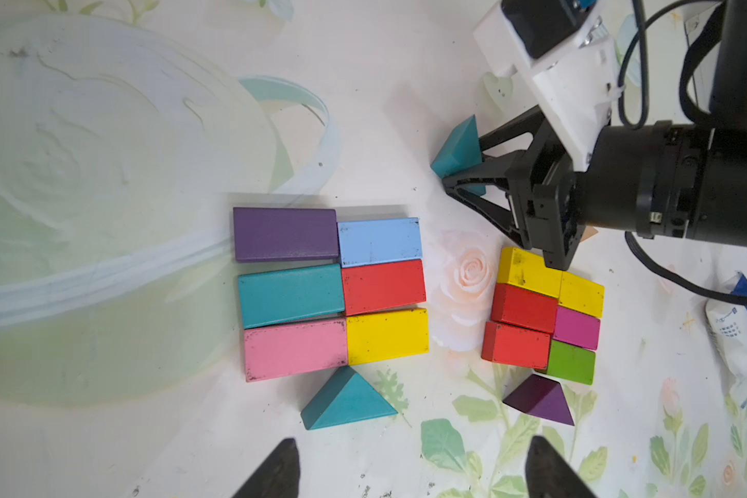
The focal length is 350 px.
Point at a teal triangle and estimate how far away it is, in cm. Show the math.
Pixel: (460, 154)
Edge pixels: (449, 133), (464, 169)
Apparent size = sqrt((464 - 449)^2 + (169 - 133)^2) = 39 px
Actual size ≈ 3.1 cm
Depth = focal length * actual size / apparent size = 350 * 3.1 / 39 = 27.8 cm
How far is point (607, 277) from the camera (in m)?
0.369
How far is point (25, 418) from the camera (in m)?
0.168
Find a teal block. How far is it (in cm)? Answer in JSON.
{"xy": [346, 400], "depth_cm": 21.0}
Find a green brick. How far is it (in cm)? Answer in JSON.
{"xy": [570, 360], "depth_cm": 31.5}
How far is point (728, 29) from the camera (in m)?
0.145
